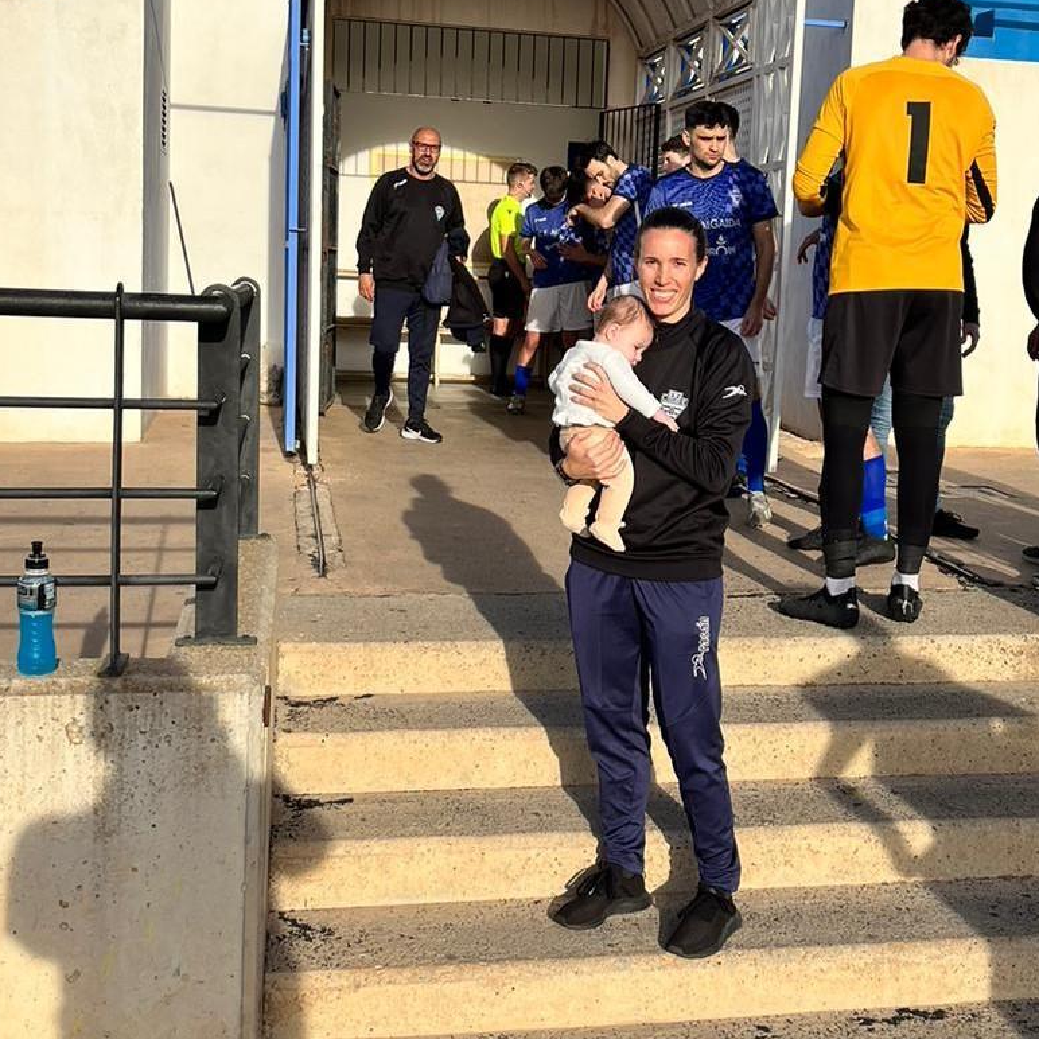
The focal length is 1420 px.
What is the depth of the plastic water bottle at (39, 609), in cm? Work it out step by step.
Edge pixels: (37, 540), (36, 678)
Actual size ≈ 31.6 cm
Size in pixels = √((37 - 36)² + (678 - 540)²) = 138 px
Depth = focal length · actual size / size in pixels = 1420 · 31.6 / 138 = 325.2 cm
